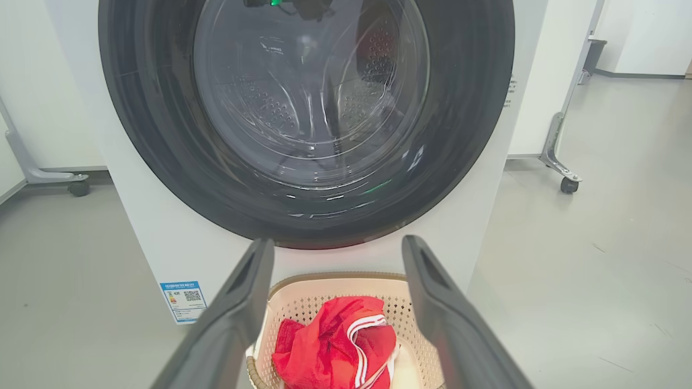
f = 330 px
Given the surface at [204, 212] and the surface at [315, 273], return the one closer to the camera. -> the surface at [204, 212]
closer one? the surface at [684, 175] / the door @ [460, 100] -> the door @ [460, 100]
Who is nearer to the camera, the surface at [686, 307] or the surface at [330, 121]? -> the surface at [330, 121]
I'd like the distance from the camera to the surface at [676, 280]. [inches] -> 29.1 inches
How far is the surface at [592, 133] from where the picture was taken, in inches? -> 61.5 inches
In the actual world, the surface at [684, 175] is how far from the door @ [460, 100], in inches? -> 53.5 inches
